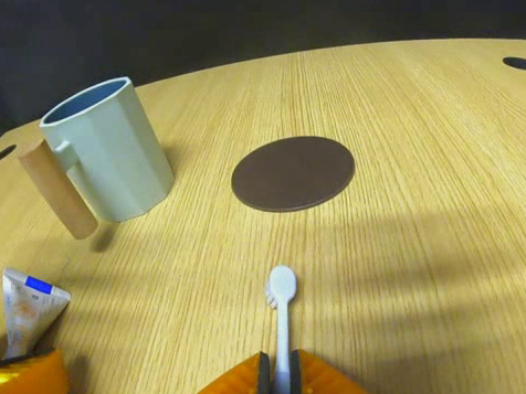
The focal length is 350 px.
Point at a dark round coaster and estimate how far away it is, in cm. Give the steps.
Pixel: (293, 173)
Edge pixels: (232, 181), (354, 166)
Span in pixels = √((354 - 232)² + (181 - 166)²) = 123 px
Real span ≈ 8.2 cm
Distance from the camera = focal length × real span / span in pixels = 350 × 8.2 / 123 = 23.3 cm
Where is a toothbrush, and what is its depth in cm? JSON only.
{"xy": [283, 278], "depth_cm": 16.2}
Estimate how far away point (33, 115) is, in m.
0.579
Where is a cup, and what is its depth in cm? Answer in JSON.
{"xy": [101, 173], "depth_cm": 20.5}
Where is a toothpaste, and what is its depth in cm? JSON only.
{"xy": [37, 300], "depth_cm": 15.6}
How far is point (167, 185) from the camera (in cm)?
24.7
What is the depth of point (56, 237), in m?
0.242
